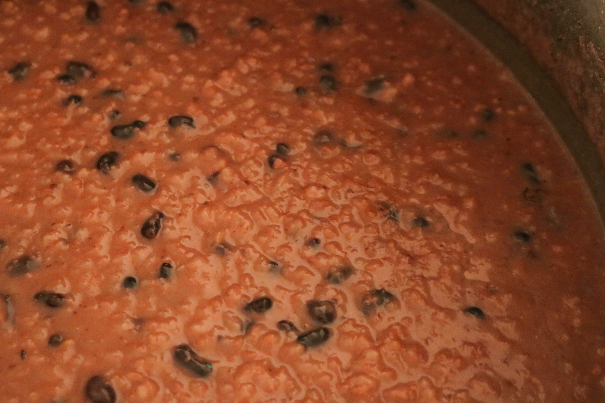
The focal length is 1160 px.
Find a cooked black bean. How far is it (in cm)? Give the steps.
Location: (191, 360)
Edges: (174, 348), (209, 374)
Apparent size = sqrt((209 - 174)**2 + (374 - 348)**2) = 44 px
Actual size ~ 1.3 cm
Distance from the camera = focal length * actual size / apparent size = 1160 * 1.3 / 44 = 34.3 cm
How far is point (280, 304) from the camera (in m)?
0.373
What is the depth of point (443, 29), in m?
0.443
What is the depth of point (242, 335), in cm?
36.7
